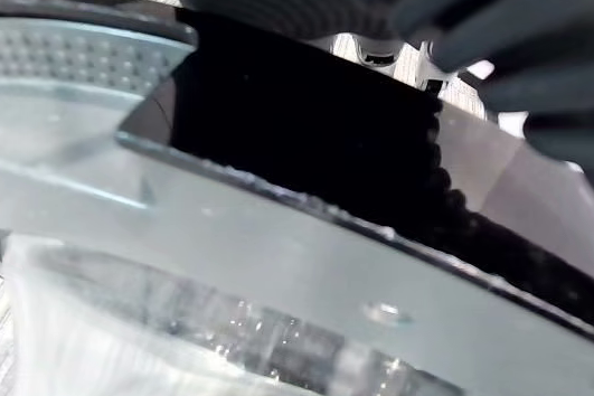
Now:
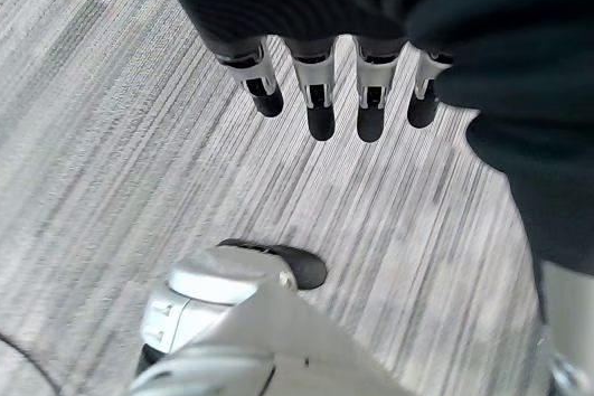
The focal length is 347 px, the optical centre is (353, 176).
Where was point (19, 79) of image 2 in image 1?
out of view
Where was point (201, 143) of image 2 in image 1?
out of view
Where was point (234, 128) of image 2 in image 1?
out of view
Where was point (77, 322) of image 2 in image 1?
out of view
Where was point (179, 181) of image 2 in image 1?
out of view
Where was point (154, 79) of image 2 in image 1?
out of view
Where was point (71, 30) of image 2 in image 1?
out of view
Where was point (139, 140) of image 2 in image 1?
out of view
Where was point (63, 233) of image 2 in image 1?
out of view
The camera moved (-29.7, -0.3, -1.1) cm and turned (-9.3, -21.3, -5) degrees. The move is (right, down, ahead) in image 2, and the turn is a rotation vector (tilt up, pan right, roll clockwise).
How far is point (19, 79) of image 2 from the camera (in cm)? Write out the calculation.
Match in image 1: out of view, so can't triangulate
Estimated depth ≈ 55.3 cm
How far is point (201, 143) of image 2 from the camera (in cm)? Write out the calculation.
Match in image 1: out of view, so can't triangulate
Estimated depth ≈ 57.4 cm
